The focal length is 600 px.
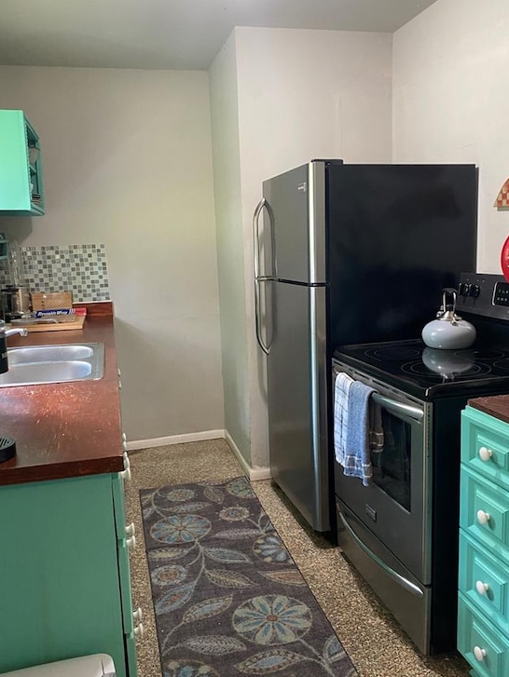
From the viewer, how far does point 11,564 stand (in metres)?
1.27

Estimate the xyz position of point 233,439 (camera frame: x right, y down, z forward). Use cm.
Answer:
(-14, 65, 391)

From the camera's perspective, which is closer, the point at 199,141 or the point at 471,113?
the point at 471,113

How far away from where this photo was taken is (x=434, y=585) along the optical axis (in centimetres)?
187

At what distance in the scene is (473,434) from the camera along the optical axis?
1716 mm

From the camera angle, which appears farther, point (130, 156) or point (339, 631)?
point (130, 156)

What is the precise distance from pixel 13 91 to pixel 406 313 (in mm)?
2631

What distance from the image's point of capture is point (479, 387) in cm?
185

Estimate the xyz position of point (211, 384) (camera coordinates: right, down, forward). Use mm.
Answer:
(-293, 310, 4101)

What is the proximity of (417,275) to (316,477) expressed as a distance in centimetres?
99

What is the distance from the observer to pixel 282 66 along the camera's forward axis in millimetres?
3160

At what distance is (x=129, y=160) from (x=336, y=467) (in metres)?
2.32

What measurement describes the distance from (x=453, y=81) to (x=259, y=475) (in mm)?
2240

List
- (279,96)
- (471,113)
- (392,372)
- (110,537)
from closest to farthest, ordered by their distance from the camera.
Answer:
(110,537), (392,372), (471,113), (279,96)

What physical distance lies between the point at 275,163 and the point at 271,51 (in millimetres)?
557

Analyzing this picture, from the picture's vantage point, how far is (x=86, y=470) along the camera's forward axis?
4.15 feet

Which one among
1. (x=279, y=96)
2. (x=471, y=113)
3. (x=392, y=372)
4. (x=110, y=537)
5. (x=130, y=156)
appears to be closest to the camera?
(x=110, y=537)

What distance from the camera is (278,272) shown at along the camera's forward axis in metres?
2.96

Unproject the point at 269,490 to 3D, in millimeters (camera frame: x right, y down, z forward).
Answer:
(85, 832, 3300)

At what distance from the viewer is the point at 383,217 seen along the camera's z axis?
8.33ft

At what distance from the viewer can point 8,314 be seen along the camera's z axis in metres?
3.51

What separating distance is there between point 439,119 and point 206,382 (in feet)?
7.15

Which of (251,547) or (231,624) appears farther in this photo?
(251,547)
